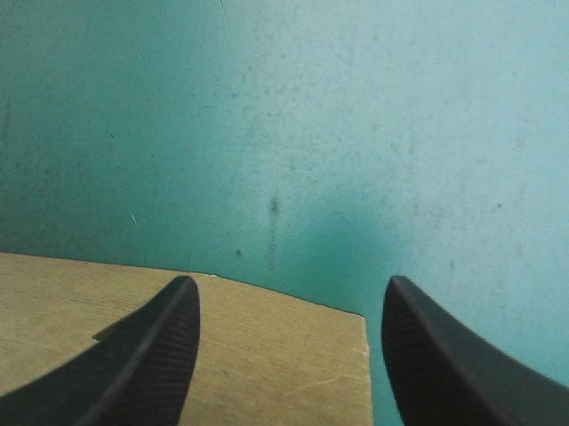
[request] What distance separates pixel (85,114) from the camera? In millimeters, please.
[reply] around 301 millimeters
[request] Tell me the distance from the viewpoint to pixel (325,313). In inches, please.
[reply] around 10.4 inches
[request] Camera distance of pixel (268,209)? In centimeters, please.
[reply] around 27.9 centimeters
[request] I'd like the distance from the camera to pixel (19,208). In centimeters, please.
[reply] around 30.5 centimeters
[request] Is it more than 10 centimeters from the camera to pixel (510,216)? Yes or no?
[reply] yes
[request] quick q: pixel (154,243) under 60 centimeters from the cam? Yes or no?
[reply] yes
